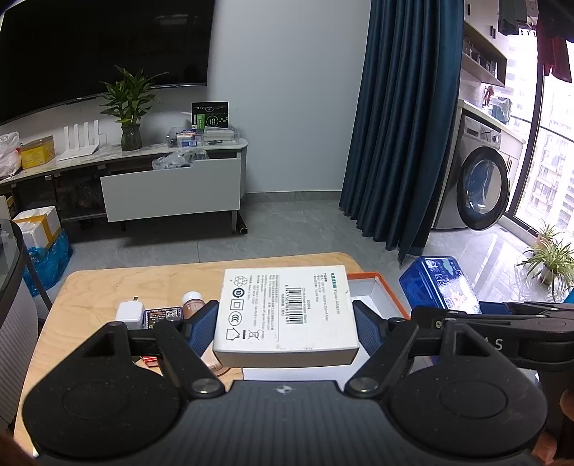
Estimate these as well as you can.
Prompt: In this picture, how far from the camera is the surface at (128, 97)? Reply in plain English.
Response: The surface at (128, 97) sits about 91.9 cm away.

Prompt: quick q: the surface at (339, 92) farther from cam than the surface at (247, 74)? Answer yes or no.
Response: Yes

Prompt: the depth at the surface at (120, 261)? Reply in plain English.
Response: Around 106.0 cm.

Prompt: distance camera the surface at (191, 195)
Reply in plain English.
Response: Close to 106.3 cm.

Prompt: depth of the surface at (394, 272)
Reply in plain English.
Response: It's about 119.0 cm away.

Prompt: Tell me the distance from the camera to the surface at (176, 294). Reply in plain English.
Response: The camera is 40.1 cm from the surface at (176, 294).

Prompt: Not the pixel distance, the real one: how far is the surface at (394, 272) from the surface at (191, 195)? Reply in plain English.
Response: roughly 98.0 cm

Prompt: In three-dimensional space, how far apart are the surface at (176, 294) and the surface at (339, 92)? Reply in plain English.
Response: Approximately 155.6 cm.

